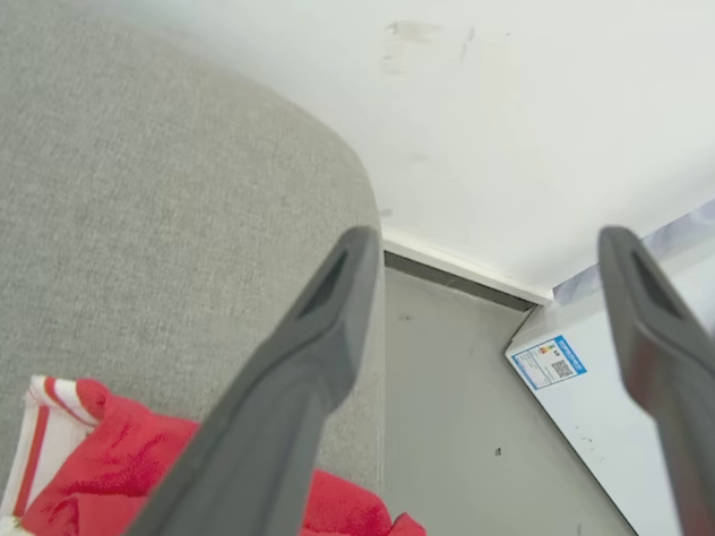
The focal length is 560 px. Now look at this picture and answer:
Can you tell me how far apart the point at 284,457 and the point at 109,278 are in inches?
9.45

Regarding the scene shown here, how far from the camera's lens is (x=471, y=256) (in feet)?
2.57

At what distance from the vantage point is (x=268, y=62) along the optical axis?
0.55m

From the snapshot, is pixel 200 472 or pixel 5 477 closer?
pixel 200 472

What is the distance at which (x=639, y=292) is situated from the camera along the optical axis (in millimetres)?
82

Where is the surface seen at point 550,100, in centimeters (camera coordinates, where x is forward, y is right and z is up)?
(55.7, 20.4, 18.1)

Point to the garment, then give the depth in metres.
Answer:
(98,477), 0.221 metres

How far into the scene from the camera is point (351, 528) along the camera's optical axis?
0.960 feet

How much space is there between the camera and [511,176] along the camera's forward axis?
25.75 inches

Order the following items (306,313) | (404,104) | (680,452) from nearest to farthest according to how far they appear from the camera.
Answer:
(680,452)
(306,313)
(404,104)

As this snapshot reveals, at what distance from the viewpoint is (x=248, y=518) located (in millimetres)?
68

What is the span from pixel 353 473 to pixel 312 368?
0.818 feet

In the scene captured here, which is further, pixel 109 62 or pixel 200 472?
pixel 109 62

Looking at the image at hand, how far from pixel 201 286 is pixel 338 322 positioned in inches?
9.40

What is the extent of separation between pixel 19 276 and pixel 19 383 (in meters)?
0.05

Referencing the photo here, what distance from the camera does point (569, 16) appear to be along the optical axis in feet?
1.57

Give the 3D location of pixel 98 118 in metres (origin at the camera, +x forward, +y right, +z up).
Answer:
(0.334, -0.141, 0.084)

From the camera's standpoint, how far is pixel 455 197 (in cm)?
68.7
